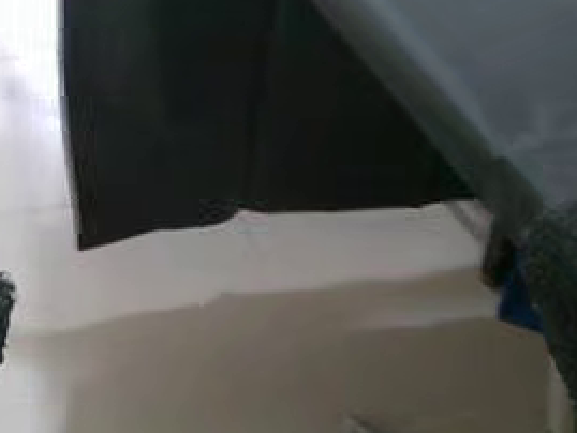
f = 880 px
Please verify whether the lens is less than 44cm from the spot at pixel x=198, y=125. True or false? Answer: False.
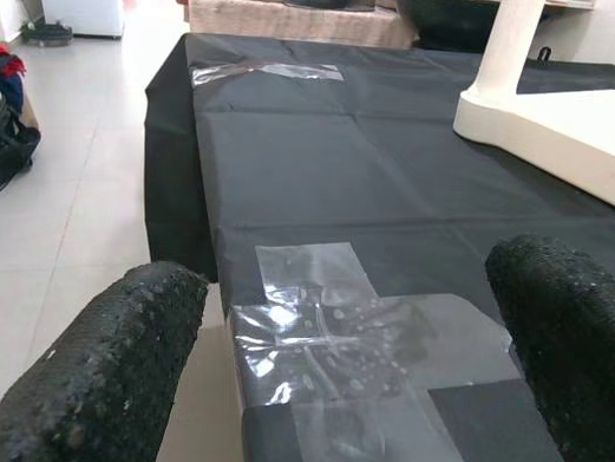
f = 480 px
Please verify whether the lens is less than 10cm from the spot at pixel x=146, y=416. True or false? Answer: True.
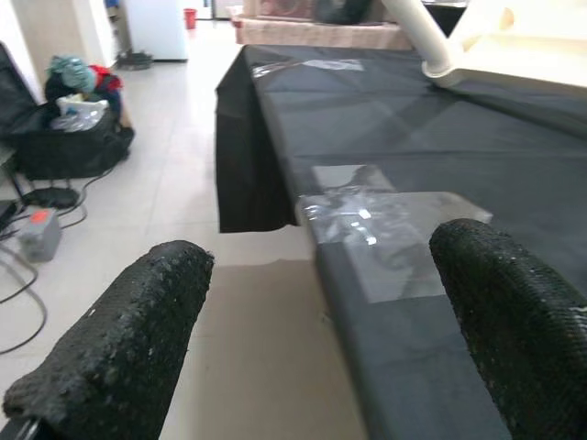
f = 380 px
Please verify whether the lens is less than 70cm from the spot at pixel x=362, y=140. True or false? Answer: True.
